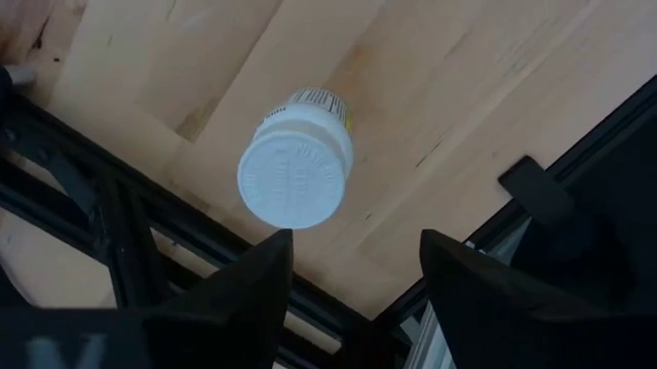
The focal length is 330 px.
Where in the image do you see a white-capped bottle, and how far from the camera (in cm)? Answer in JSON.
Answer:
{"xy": [298, 170], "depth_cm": 14.0}

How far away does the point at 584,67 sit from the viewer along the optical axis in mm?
204

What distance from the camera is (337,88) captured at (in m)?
0.215

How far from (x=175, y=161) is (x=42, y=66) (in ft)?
0.332

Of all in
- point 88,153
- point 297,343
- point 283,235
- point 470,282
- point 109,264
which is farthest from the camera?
point 297,343

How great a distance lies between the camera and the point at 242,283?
6.7 cm

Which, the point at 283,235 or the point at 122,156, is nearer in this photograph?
the point at 283,235

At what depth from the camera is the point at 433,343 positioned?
0.227m

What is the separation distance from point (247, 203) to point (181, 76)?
0.392 ft

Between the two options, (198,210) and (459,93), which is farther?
(198,210)

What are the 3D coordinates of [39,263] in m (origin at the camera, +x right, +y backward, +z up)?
(-0.242, -0.272, -0.063)

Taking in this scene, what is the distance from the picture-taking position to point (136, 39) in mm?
209

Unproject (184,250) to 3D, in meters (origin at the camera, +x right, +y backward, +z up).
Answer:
(-0.116, -0.261, -0.050)

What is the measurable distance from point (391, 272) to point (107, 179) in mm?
218

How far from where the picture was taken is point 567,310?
0.189 ft

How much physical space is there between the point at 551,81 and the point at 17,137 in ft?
1.117

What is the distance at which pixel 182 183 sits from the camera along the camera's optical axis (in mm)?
252

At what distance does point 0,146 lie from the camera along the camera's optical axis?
22.3 centimetres
